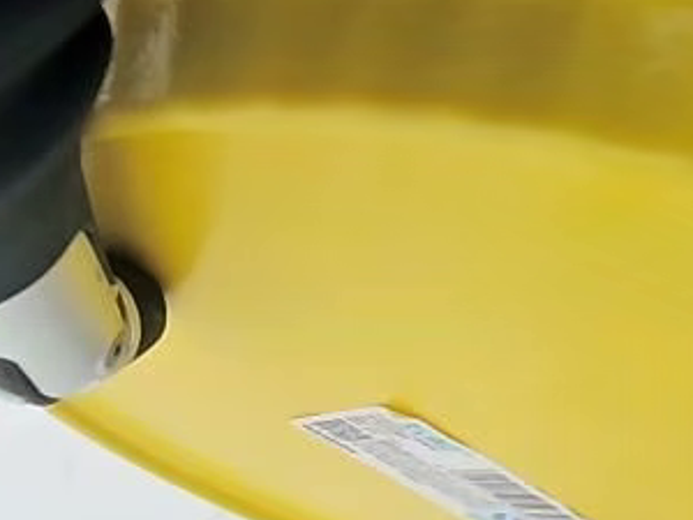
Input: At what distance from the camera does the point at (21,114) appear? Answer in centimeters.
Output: about 6.1cm
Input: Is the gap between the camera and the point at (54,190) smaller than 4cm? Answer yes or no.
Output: no
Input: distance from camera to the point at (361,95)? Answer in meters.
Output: about 0.064m
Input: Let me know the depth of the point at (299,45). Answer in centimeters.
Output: about 6.6cm
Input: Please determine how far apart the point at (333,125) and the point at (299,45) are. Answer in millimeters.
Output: about 8mm
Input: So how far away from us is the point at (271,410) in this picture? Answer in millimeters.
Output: about 163mm
